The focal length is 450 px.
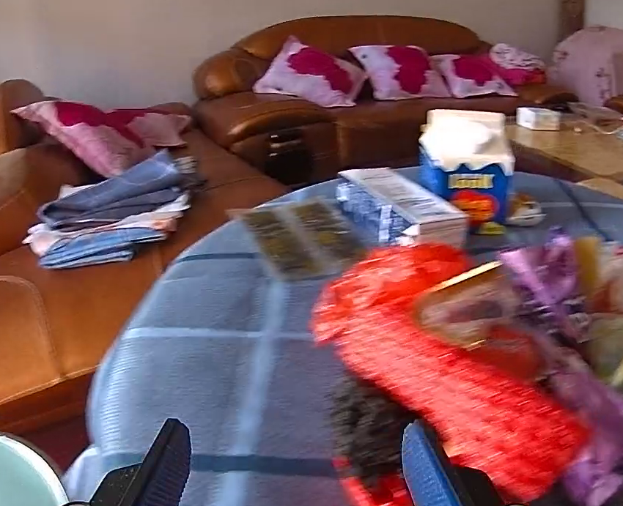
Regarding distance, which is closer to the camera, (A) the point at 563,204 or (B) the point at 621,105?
(A) the point at 563,204

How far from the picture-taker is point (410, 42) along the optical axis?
2559 mm

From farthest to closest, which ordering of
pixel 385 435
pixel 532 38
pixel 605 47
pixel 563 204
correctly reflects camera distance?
1. pixel 532 38
2. pixel 605 47
3. pixel 563 204
4. pixel 385 435

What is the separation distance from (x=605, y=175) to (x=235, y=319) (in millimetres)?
1190

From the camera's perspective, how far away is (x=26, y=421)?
0.72 m

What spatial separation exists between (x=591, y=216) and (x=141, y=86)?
2.50 metres

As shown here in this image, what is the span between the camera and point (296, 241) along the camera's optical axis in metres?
0.39

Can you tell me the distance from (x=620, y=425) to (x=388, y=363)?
4.73 inches

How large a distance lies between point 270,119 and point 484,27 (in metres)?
2.37

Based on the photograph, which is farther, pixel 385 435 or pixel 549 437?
pixel 385 435

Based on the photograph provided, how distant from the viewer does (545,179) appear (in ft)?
1.66

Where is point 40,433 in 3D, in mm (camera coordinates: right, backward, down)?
(-562, -758, 357)

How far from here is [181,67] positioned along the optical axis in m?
2.42

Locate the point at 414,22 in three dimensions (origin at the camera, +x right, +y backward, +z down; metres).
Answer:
(0.674, -2.655, -1.536)

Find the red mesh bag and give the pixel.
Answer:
[448,377]

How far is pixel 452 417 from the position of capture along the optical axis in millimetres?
148

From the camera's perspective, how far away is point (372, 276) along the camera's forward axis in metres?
0.21

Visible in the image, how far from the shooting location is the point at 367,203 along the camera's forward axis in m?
0.40
